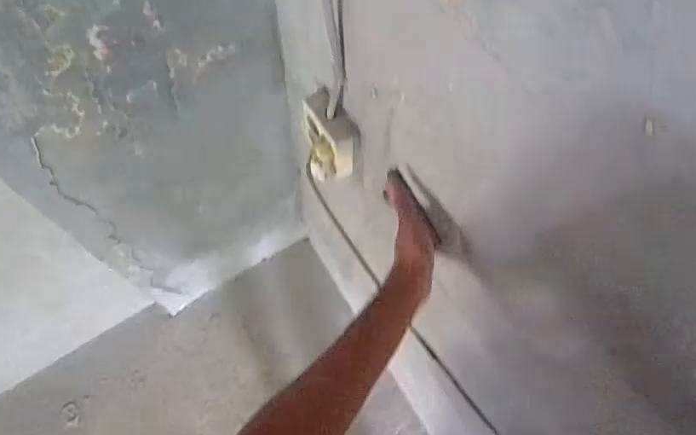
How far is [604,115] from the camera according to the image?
0.936 ft

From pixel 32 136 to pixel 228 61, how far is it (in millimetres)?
317

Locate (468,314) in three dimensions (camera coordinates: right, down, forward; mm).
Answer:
(158, 123, 664)

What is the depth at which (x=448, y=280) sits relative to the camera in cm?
67.5

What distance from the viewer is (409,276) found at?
21.27 inches

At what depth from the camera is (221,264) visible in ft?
4.586

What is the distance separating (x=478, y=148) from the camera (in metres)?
0.445

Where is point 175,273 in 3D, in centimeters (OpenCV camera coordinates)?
(-44.1, 13.9, 128.8)

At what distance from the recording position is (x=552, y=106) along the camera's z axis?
326 millimetres

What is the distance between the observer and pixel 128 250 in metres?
1.079

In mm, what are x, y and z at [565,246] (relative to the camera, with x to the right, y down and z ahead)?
(172, 19, 388)

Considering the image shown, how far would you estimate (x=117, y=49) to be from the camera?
62.8 centimetres

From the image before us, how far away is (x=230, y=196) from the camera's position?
3.671 ft
